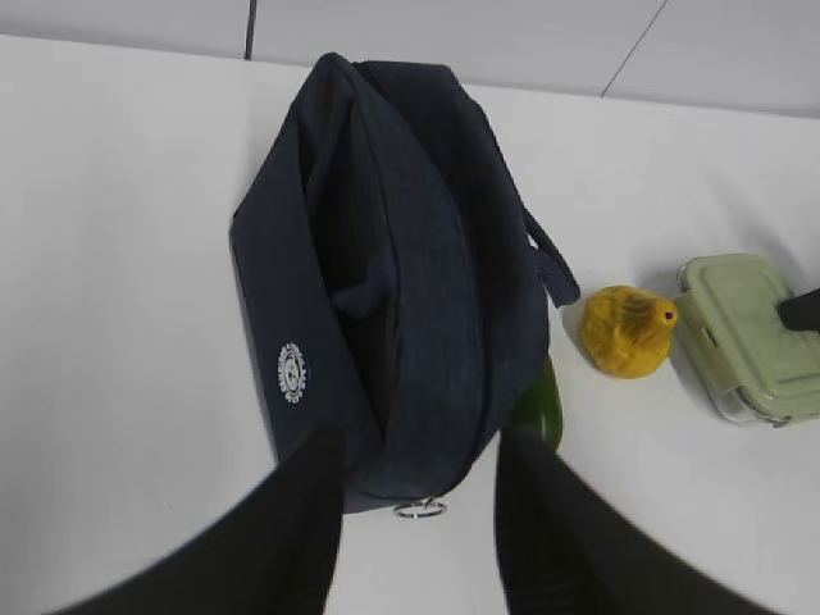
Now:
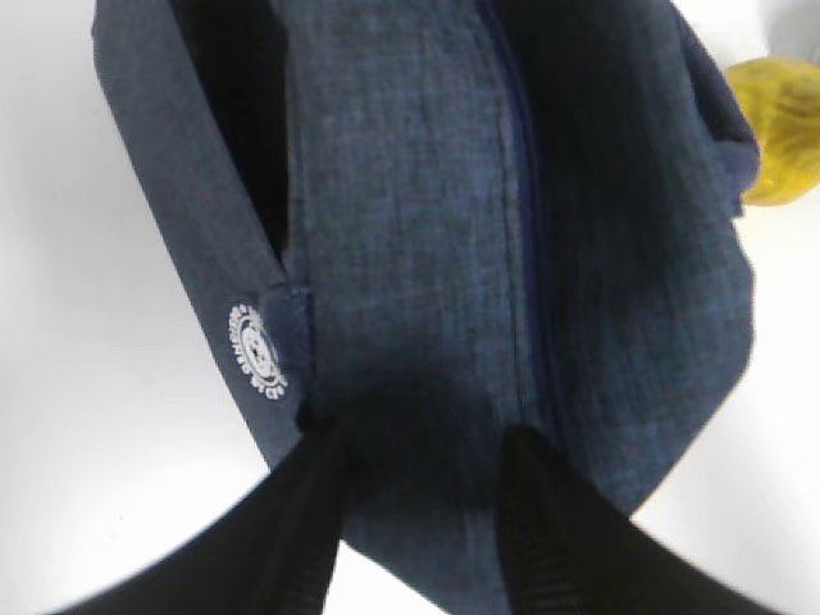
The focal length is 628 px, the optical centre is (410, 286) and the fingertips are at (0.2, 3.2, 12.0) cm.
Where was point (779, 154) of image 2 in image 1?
[628, 335]
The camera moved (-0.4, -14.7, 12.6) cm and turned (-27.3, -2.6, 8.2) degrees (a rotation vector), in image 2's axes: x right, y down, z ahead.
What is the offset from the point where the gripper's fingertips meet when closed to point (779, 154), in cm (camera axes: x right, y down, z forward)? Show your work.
Match in image 1: (628, 335)
Lens distortion: small
Corrected for the turn = (628, 335) rotated by (27.3, 2.6, -8.2) degrees = (666, -19)
Parallax in y = -19 - 154 = -173 px
Pixels from centre = -19 - 286 = -305 px
Depth = (focal length · move down - pixels from centre · move ahead) / parallax = (628 · (-14.7) - (-305) · 12.6) / (-173) = (-9231.6 - (-3843)) / (-173) = -5388.6 / (-173) = 31.1 cm
Right of the camera ≈ 18.0 cm
Down from the camera ≈ -6.5 cm
Offset = (right, down, depth) - fingertips = (18.0, -6.5, 31.1) - (0.2, 3.2, 12.0) = (17.8, -9.7, 19.1) cm
Would closing now pinch that exact spot? no
